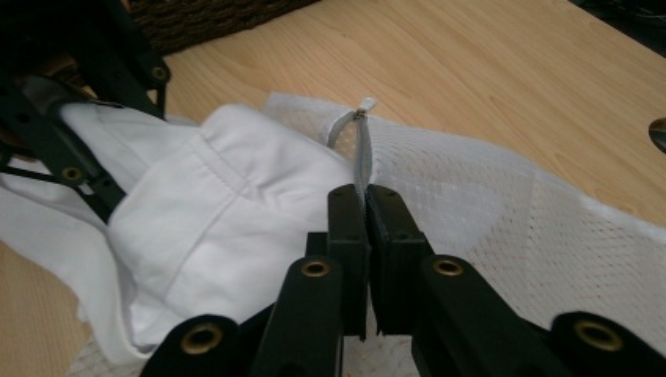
the point at (621, 35) depth value - 356mm.
the point at (391, 266) depth value - 76mm.
the point at (303, 40) depth value - 351mm.
